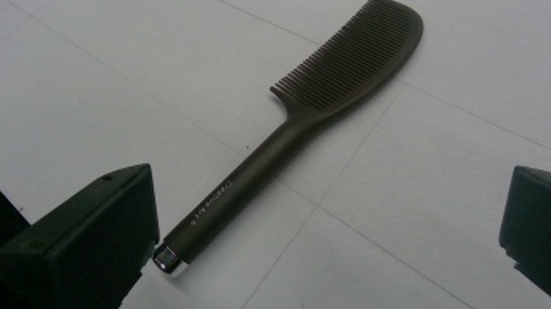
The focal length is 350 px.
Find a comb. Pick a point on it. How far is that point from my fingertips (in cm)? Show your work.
Where the fingertips would meet: at (323, 178), depth ≈ 11.2 cm
Comb: at (359, 58), depth ≈ 22.0 cm
Forward = object depth − fingertip depth = 22.0 − 11.2 = 10.8 cm
Right of the fingertips ≈ 3.1 cm
Down from the fingertips ≈ -7.0 cm
Total distance = √(forward² + right² + down²) = √(10.8² + 3.1² + (-7.0)²) = 13.2 cm
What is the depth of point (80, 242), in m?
0.061
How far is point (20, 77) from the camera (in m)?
0.269
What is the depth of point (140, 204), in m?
0.081
